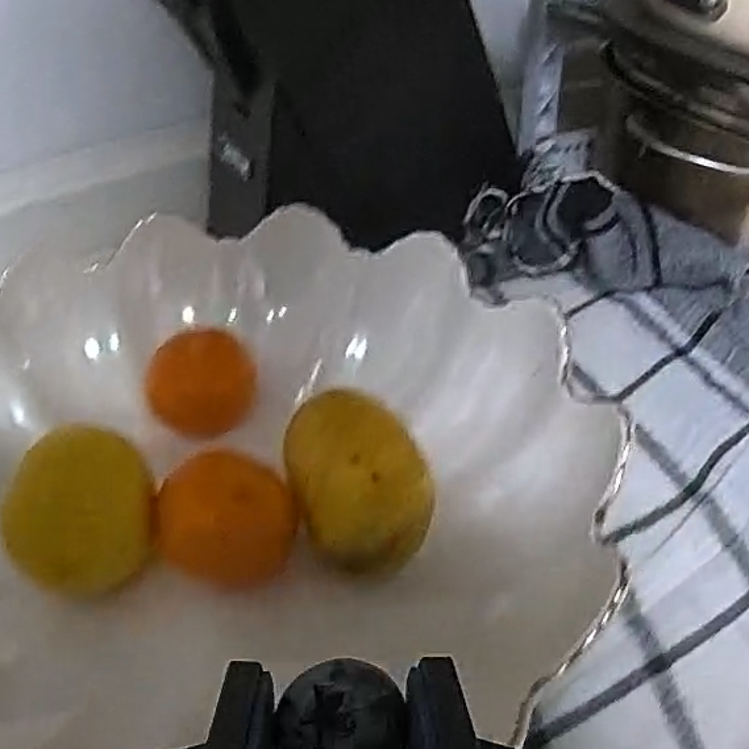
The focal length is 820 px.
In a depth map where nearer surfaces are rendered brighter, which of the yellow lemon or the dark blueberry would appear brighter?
The dark blueberry.
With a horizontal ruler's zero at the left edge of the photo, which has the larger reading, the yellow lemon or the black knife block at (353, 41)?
The black knife block.
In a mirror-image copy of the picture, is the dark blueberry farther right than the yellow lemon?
No.
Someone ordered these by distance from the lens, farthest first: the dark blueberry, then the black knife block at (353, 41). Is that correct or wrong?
Wrong.
